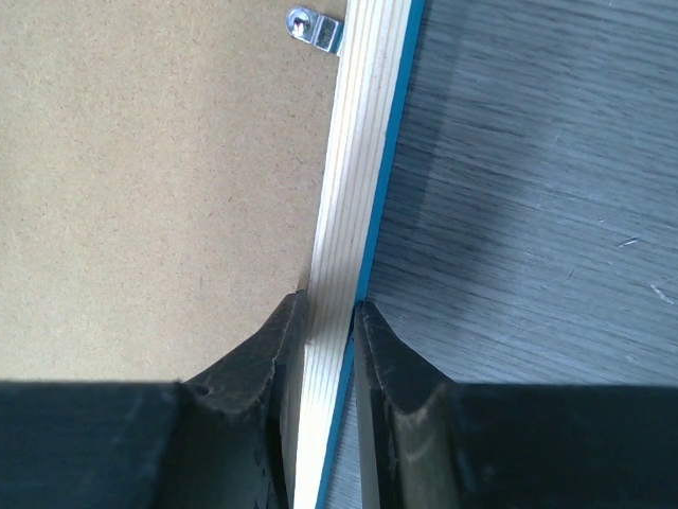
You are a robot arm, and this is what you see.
> For this image, determine the depth of pixel (275, 349). No need to be exact. Tell me briefly.
The distance from the camera to pixel (275, 349) is 0.10 m.
> Pixel (259, 421) from pixel (150, 88), distance? No need to be exact. Tell me briefly.
The straight-line distance between pixel (259, 421) and pixel (150, 88) is 0.13 m.
> Give me the depth of pixel (135, 387). No need to be exact. Tell me briefly.
Looking through the camera, pixel (135, 387) is about 0.03 m away.
> hey which is further back, pixel (45, 142) or pixel (318, 158)
Tell me briefly.
For pixel (45, 142) versus pixel (318, 158), the deeper object is pixel (45, 142).
> Camera-to-pixel (166, 111) range? No need to be exact. Tell me briefly.
Judging by eye, pixel (166, 111) is 0.15 m from the camera.
> What's the camera depth reading for pixel (259, 421)? No need to be exact. Tell me briefly.
Pixel (259, 421) sits 0.06 m from the camera.
> Please estimate how far pixel (318, 158) lies from pixel (135, 387). No need to be exact. Tell me briefly.
From pixel (318, 158) to pixel (135, 387) it is 0.12 m.
